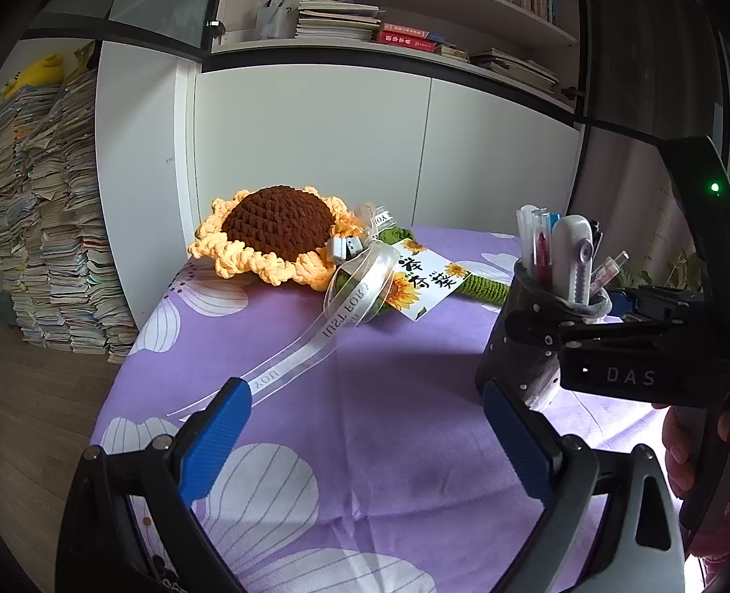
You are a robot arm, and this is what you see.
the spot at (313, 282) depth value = 27.7 centimeters
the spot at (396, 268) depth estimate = 28.7 centimeters
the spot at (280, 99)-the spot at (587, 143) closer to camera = the spot at (280, 99)
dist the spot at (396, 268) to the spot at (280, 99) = 47.5 centimeters
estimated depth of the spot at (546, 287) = 14.1 centimeters
